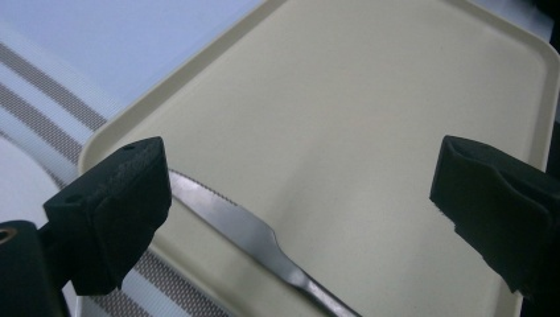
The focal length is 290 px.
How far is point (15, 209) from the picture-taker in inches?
5.37

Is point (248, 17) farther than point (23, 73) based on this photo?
Yes

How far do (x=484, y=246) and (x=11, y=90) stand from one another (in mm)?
275

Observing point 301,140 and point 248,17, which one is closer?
point 301,140

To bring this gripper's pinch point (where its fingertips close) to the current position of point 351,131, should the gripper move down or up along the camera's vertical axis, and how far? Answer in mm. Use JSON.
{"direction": "up", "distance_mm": 24}

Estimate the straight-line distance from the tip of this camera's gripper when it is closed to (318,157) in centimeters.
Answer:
10.0

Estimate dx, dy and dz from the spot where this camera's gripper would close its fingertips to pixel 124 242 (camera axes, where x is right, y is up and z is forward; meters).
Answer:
(-0.048, -0.018, -0.042)

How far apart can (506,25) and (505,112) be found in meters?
0.129

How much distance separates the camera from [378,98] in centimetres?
24.9

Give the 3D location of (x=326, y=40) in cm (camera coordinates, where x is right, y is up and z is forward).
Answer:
(4.4, 11.3, 27.2)

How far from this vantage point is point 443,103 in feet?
0.853

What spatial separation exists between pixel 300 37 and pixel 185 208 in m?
0.187

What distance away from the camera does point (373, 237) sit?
0.188 metres

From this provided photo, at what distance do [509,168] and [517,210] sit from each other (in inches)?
0.41

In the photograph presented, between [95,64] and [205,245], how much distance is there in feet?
0.538

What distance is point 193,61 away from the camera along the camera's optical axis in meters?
0.218

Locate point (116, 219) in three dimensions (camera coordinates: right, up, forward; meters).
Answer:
(-0.038, -0.014, 0.067)

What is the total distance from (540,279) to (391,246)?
0.132m

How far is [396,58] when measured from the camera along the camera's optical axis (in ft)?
0.914

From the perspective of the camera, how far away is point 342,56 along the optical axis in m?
0.266

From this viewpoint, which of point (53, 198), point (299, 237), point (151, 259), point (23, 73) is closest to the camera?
point (53, 198)

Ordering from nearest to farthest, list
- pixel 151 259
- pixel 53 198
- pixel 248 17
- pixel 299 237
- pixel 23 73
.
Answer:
pixel 53 198 < pixel 151 259 < pixel 299 237 < pixel 23 73 < pixel 248 17

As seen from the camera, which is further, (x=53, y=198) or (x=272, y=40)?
(x=272, y=40)

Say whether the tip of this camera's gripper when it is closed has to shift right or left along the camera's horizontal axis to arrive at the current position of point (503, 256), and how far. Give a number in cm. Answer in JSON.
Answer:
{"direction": "right", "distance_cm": 4.3}

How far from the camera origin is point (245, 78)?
0.763ft

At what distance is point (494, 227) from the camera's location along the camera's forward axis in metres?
0.069

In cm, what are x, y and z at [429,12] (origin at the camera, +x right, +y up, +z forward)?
(17.3, 16.9, 32.8)
